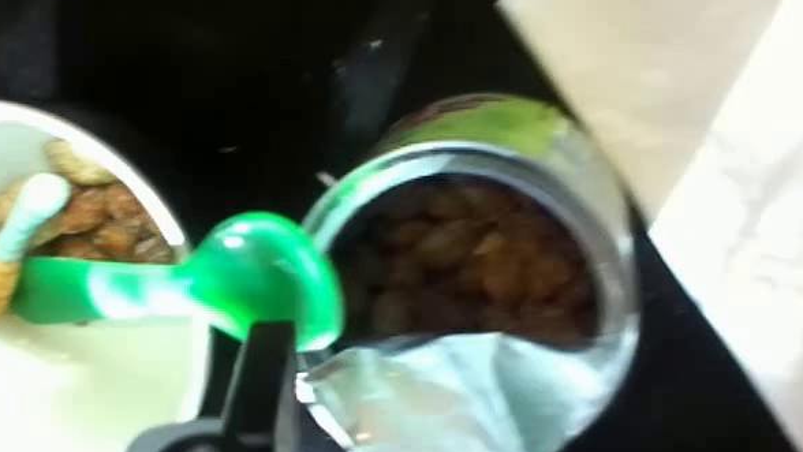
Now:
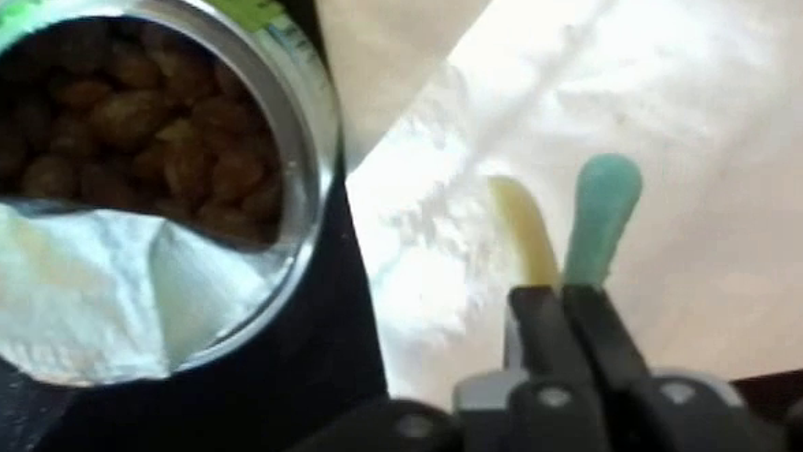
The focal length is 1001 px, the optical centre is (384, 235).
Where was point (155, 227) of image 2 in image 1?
[492, 343]
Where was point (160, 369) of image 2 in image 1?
out of view
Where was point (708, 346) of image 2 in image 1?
out of view
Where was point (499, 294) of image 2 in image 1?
out of view
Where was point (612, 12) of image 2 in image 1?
out of view
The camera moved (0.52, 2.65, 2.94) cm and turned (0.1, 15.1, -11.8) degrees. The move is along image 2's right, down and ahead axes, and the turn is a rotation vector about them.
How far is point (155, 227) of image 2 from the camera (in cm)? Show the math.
Same point in image 1: (492, 343)
Lens distortion: small
Without the rotation = (492, 343) rotated by (-0.1, -15.1, 11.8) degrees = (203, 338)
Parallax in y = 338 - 227 = 111 px
Pixels from centre = 338 - 235 = 103 px
Depth = (focal length · move down - pixels from centre · move ahead) / parallax = (1001 · 2.65 - 103 · 2.94) / 111 = (2652.65 - 302.82) / 111 = 2349.83 / 111 = 21.2 cm
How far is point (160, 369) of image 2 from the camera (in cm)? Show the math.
Same point in image 1: out of view, so can't triangulate
Depth ≈ 19.4 cm
